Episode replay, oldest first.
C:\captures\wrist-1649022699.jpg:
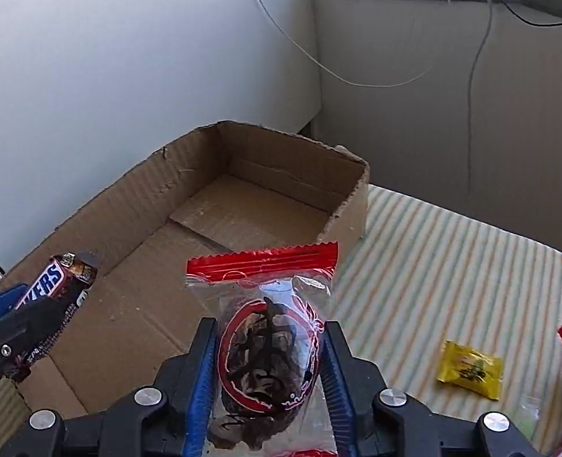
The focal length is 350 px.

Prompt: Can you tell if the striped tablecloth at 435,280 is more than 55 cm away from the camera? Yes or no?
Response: no

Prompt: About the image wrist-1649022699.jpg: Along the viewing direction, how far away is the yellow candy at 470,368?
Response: 18.0 cm

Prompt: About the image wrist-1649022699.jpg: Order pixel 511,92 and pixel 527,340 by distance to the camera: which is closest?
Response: pixel 527,340

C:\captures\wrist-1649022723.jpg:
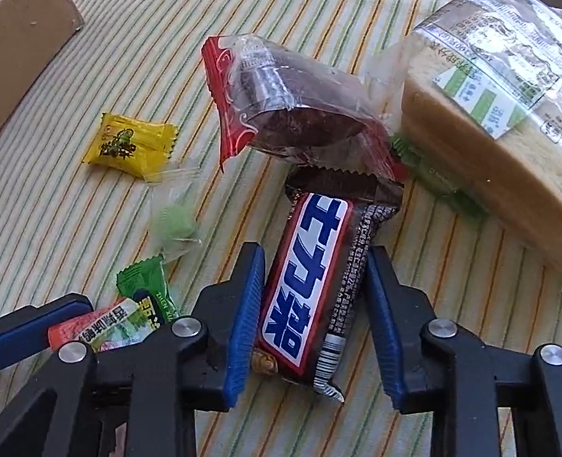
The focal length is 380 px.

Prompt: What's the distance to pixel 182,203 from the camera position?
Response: 15.3 cm

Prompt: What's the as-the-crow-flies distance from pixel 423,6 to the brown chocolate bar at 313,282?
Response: 15.2 cm

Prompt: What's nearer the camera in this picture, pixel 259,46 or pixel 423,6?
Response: pixel 259,46

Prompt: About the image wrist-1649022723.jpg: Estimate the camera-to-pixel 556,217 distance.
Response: 9.2 cm

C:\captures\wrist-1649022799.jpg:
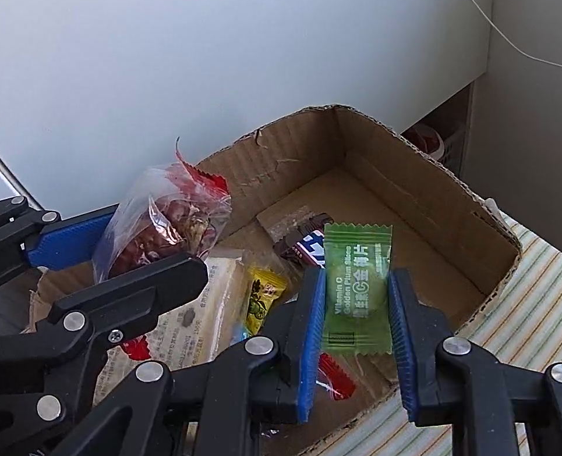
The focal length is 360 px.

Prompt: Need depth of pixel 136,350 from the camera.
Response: 13.1 cm

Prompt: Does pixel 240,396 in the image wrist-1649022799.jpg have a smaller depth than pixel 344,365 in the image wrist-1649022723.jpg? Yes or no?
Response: yes

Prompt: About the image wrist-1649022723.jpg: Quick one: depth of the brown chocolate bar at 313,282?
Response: 11.3 cm

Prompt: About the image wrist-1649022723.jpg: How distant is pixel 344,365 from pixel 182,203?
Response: 8.9 cm

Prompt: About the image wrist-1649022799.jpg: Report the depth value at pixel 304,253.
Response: 21.1 cm

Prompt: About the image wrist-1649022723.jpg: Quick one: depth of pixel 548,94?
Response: 9.6 cm

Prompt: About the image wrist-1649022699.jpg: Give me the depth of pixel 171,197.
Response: 31.3 cm

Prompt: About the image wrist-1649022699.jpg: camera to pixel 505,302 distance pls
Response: 21.8 cm

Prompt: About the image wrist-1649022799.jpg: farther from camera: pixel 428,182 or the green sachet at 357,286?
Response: pixel 428,182

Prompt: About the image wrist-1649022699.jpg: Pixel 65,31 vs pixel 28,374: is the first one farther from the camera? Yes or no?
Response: yes

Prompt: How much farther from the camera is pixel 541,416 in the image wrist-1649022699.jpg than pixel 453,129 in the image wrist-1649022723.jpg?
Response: 4.6 cm

